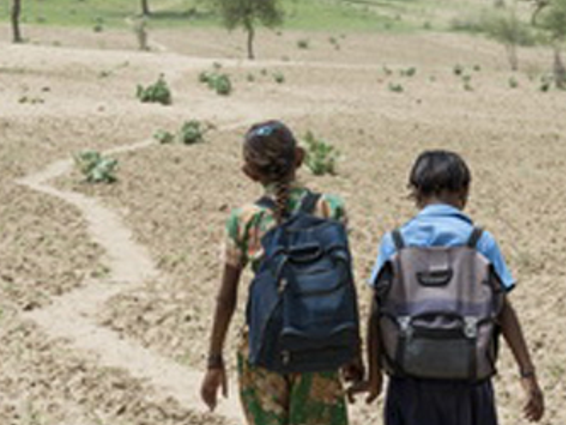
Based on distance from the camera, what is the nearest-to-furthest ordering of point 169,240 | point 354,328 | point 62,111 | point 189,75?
1. point 354,328
2. point 169,240
3. point 62,111
4. point 189,75

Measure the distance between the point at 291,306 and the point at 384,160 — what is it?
15.2m

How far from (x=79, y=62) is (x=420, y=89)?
36.3ft

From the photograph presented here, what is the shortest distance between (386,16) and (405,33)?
10.1 meters

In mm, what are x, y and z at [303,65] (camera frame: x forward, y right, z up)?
(40701, 701, 5073)

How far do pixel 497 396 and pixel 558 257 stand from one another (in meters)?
4.35

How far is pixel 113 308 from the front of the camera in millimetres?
9694

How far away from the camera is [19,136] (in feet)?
67.4

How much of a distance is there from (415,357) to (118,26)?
167 feet

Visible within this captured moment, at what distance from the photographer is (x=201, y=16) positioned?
59993 mm

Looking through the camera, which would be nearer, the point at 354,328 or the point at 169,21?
the point at 354,328

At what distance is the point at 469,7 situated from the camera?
3123 inches

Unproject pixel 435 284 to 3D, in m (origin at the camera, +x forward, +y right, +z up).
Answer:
(4.38, 0.58, -0.27)

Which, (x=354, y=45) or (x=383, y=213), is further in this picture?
(x=354, y=45)

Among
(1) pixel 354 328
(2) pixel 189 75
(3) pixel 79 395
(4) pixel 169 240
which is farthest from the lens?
(2) pixel 189 75

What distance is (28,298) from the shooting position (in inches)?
388

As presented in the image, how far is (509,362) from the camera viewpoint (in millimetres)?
8510

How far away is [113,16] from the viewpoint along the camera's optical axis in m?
58.1

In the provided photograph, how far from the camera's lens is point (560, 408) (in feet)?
24.2

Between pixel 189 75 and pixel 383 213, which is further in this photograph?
pixel 189 75

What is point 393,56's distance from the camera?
159 ft

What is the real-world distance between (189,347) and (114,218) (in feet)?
17.7

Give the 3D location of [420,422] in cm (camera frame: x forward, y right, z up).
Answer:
(450, 54, -82)
